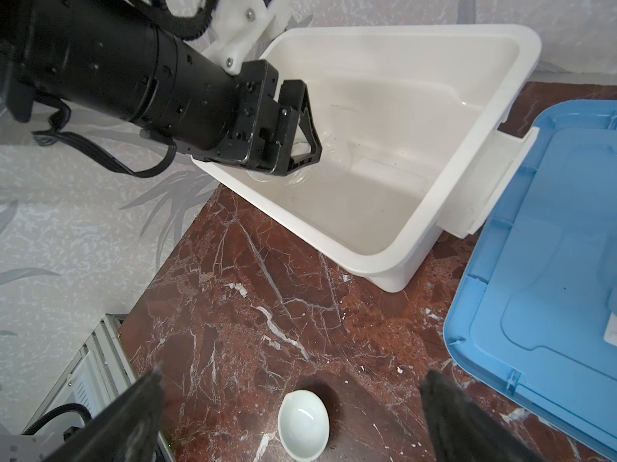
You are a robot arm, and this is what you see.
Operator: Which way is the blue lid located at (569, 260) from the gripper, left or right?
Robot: Right
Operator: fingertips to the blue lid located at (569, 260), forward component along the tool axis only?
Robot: Roughly 16.2 centimetres
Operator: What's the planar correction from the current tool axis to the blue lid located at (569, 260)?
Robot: Right 29.2 centimetres / down 5.6 centimetres
